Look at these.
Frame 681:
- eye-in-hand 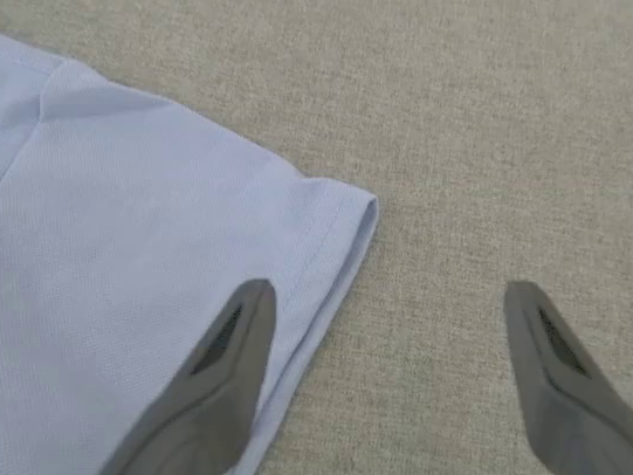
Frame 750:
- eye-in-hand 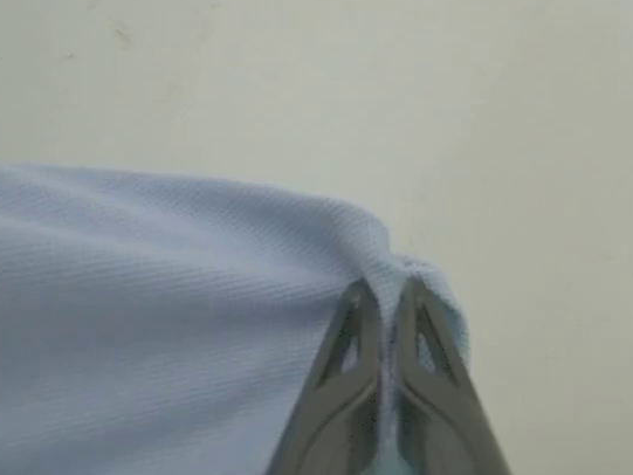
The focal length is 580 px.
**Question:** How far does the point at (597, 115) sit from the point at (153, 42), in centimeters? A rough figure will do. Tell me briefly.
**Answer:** Roughly 39 cm in a straight line.

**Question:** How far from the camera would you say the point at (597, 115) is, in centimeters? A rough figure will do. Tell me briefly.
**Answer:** The depth is 49 cm.

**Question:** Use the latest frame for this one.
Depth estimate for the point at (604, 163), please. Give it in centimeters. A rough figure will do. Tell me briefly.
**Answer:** Estimated at 50 cm.

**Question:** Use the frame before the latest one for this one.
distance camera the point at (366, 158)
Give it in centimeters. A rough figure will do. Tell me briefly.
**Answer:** I'd estimate 23 cm.

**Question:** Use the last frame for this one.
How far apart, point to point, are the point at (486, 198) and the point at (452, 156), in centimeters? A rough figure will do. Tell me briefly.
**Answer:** 5 cm

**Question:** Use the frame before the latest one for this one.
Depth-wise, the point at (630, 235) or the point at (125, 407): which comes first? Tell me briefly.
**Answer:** The point at (125, 407) is closest.

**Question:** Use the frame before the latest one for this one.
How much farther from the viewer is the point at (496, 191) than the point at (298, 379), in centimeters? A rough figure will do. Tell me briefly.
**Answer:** The gap is 3 cm.

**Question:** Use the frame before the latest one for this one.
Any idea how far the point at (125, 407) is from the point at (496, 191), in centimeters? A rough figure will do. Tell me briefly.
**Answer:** That's roughly 15 cm.

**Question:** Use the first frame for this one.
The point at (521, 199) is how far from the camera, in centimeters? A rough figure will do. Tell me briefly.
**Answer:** Approximately 23 cm.

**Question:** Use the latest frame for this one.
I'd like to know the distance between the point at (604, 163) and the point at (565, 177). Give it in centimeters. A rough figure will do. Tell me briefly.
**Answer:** About 4 cm.

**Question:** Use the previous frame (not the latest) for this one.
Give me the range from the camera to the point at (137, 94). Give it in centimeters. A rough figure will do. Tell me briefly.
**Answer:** I'd say 23 cm.

